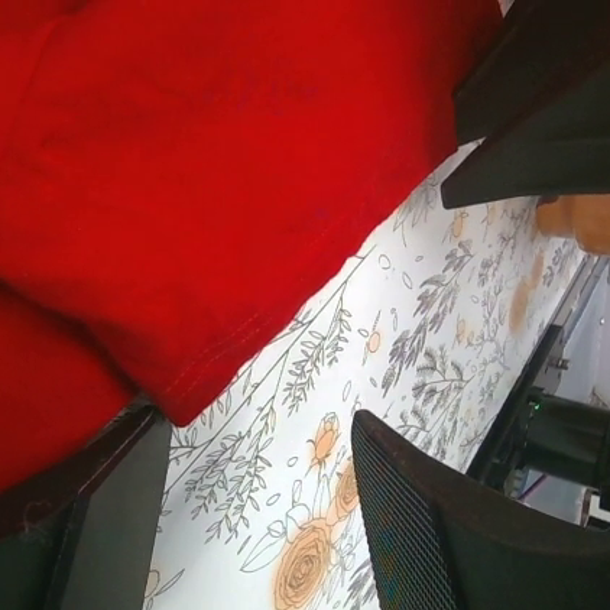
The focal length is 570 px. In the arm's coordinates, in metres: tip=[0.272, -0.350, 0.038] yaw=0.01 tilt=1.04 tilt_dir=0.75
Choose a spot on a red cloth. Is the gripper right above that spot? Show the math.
Red cloth: at (71, 194)
Spot straight below the gripper: (200, 403)
Error right in the image ≈ -0.048 m
Error up in the image ≈ 0.056 m
Image right, in the arm's axes = (cos(yaw), sin(yaw)) = (cos(0.01), sin(0.01)) = (1.000, 0.010)
Image up, in the arm's axes = (-sin(yaw), cos(yaw)) = (-0.010, 1.000)
Move = error right · image right + error up · image up = -0.048 · (1.000, 0.010) + 0.056 · (-0.010, 1.000) = (-0.049, 0.056) m
New position = tip + move = (0.272, -0.350) + (-0.049, 0.056) = (0.223, -0.294) m
Distance to move = √((-0.049)² + 0.056²) = 0.074 m
Lined up (within 0.02 m)? 0.074 ≥ 0.02, so no
